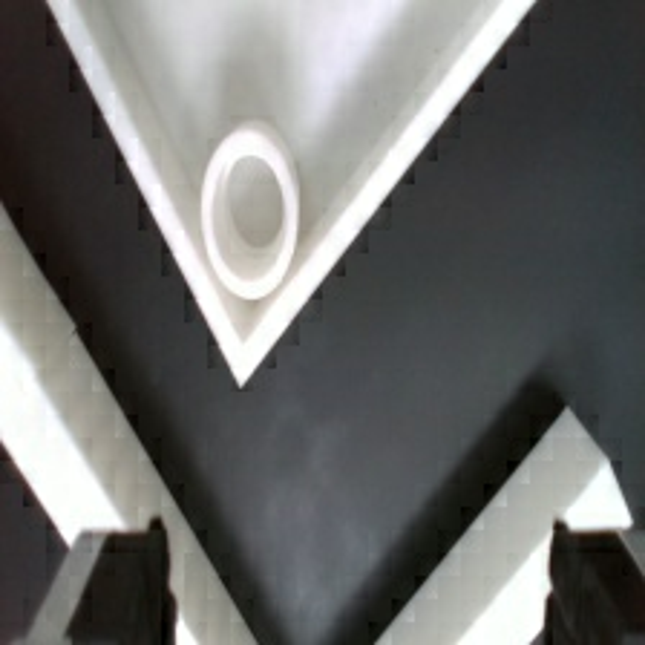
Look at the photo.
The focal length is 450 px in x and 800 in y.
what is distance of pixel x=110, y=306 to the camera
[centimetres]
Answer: It's about 18.7 centimetres away.
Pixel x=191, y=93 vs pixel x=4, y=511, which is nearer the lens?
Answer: Pixel x=191, y=93 is in front.
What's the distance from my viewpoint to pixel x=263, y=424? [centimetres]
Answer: It's roughly 19.8 centimetres from the lens.
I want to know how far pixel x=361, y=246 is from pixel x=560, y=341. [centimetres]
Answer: I get 9.0 centimetres.
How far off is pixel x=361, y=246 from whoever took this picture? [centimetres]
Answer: I'd say 18.7 centimetres.
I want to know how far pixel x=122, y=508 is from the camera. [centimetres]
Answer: About 17.3 centimetres.
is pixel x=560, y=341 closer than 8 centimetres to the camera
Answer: no
